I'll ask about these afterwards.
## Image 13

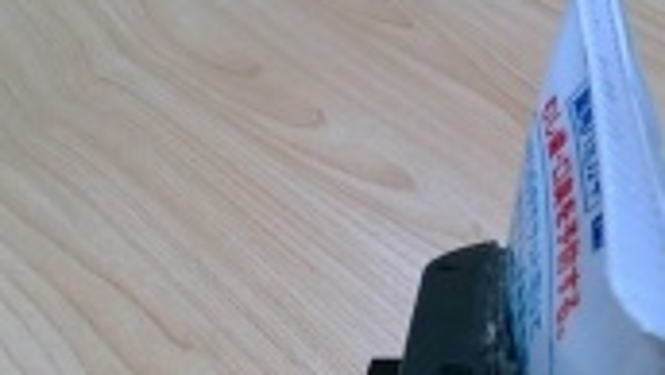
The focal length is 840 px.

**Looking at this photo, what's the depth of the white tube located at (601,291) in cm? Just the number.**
6.9

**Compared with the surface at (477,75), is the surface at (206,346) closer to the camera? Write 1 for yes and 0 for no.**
1

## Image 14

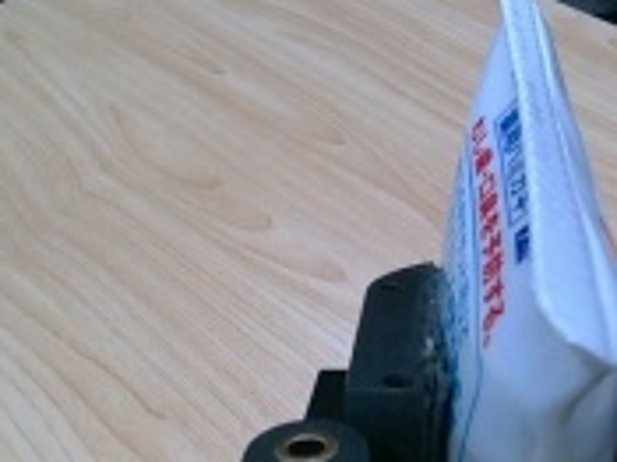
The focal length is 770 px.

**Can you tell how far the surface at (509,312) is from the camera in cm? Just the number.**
7.2

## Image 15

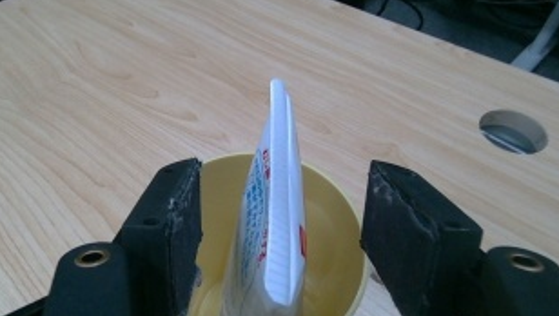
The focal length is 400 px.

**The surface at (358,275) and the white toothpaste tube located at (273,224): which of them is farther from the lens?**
surface at (358,275)

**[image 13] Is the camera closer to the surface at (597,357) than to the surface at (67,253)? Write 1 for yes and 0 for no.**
1

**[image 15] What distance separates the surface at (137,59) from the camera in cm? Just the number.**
38.8

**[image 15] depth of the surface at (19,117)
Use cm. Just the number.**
33.2

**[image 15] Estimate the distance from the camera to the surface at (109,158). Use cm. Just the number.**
30.1

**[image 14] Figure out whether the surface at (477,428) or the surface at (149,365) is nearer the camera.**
surface at (477,428)

